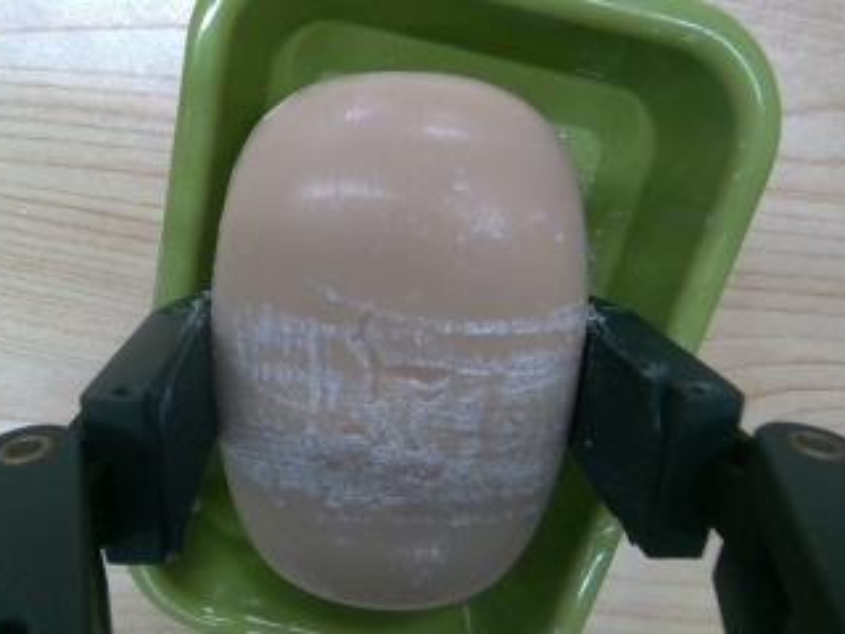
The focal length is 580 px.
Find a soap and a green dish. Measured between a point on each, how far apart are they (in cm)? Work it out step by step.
Soap: at (402, 328), depth ≈ 7.2 cm
Green dish: at (719, 146), depth ≈ 9.1 cm
Difference in the image plane ≈ 6.0 cm
Depth difference = 9.1 - 7.2 = 1.9 cm
Distance = sqrt(difference in the image plane^2 + depth difference^2) = sqrt(6.0^2 + 1.9^2) = 6.3 cm
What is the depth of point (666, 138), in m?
0.101
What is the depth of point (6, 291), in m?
0.134
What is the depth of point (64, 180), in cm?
12.7
